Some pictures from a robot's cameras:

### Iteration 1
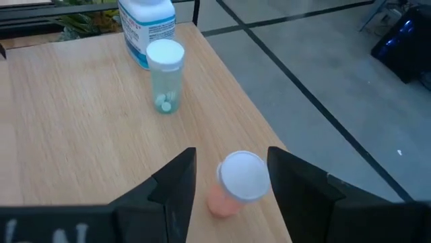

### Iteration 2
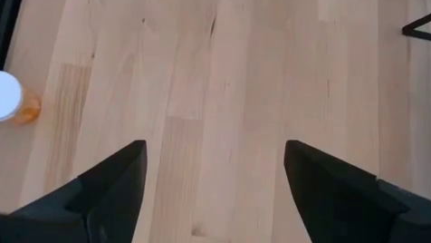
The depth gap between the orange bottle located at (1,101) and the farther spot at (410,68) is 194 millimetres.
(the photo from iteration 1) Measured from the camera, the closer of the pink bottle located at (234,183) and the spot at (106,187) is the pink bottle located at (234,183).
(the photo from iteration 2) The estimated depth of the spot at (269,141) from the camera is 371 millimetres.
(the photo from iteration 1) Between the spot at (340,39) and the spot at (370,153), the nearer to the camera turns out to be the spot at (370,153).
